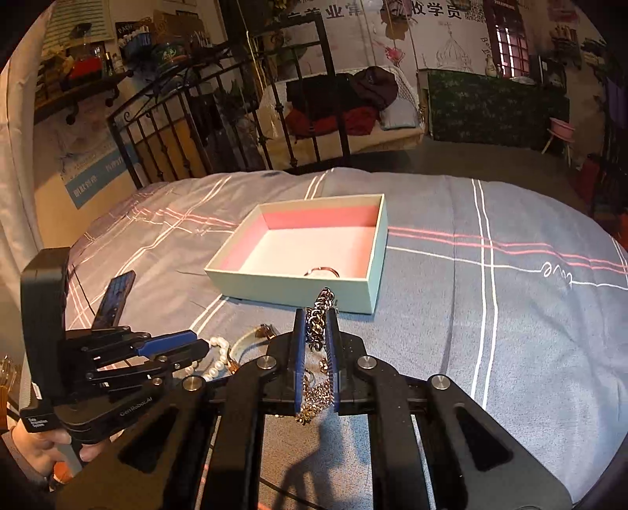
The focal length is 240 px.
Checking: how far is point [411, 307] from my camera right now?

0.227 m.

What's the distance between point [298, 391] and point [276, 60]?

2.509 m.

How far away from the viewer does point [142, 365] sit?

0.124 m.

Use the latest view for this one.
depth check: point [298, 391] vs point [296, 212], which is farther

Point [296, 212].

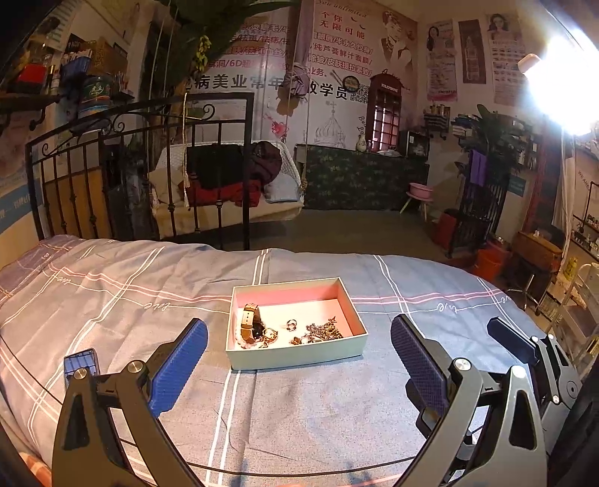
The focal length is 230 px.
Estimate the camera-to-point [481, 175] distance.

1.445 m.

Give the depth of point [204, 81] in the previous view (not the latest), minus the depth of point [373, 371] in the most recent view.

0.490 m.

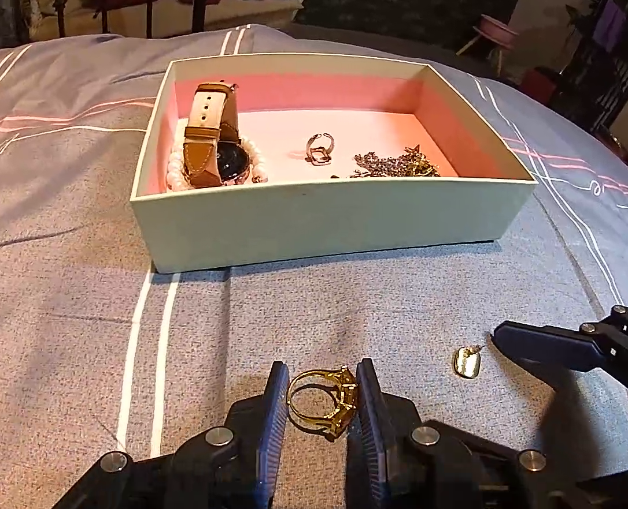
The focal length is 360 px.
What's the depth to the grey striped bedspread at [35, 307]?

0.128 m.

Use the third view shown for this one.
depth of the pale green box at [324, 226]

0.158 m.

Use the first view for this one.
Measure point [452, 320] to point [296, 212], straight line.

0.263 m.

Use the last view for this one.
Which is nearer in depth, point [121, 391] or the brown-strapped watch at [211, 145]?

Point [121, 391].

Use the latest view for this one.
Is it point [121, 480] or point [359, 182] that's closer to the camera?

Point [121, 480].

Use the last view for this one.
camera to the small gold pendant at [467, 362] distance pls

0.147 m.

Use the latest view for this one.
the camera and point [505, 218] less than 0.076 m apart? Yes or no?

No.

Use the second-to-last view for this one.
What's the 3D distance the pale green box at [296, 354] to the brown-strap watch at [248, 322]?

0.086 m.

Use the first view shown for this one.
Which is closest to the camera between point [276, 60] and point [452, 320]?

Point [452, 320].

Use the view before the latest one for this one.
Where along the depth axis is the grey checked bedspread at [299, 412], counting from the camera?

0.237 m.

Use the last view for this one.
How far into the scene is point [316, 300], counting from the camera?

0.157 m.

